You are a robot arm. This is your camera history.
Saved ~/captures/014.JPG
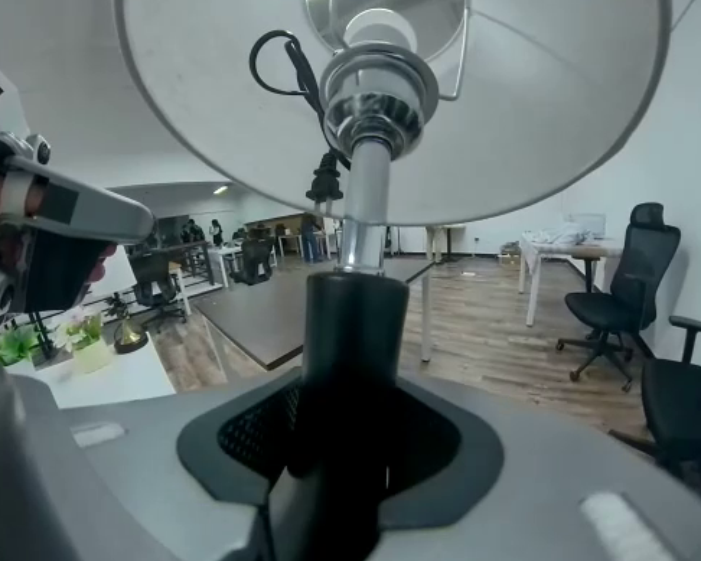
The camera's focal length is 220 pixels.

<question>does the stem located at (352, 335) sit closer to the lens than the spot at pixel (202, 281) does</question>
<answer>Yep.</answer>
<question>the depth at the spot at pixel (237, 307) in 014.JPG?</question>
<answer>About 0.88 m.</answer>
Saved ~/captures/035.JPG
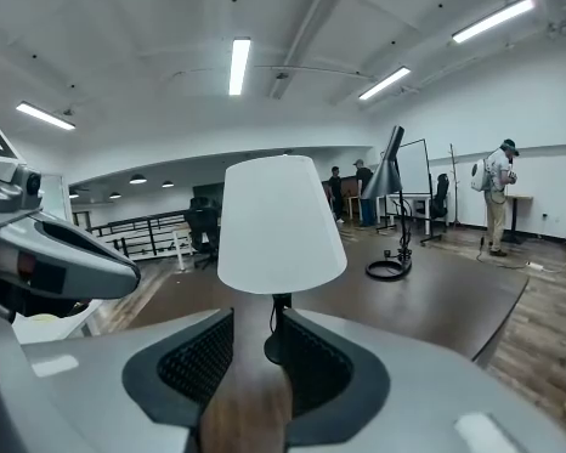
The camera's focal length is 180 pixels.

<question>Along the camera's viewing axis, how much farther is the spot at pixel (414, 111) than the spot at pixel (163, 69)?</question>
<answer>About 1.12 m.</answer>
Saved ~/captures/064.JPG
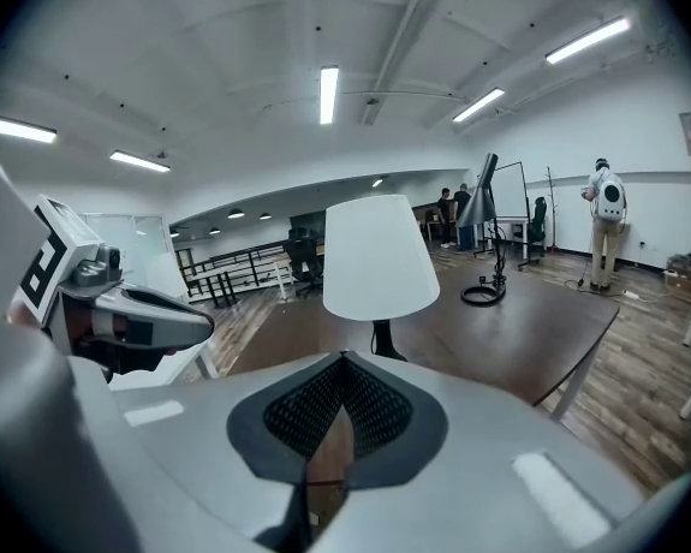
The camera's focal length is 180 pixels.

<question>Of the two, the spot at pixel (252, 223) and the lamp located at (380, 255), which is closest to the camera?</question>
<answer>The lamp located at (380, 255).</answer>
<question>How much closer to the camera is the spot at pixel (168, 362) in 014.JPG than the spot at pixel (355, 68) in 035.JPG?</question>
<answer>1.12 m.</answer>
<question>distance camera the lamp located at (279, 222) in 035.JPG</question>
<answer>About 0.23 m.</answer>
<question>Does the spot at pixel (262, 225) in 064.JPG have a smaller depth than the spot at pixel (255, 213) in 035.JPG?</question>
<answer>Nope.</answer>
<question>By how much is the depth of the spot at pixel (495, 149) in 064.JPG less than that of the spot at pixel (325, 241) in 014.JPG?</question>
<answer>2.65 m.</answer>
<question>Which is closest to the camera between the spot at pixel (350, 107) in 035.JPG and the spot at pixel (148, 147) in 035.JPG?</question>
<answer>The spot at pixel (148, 147) in 035.JPG.</answer>
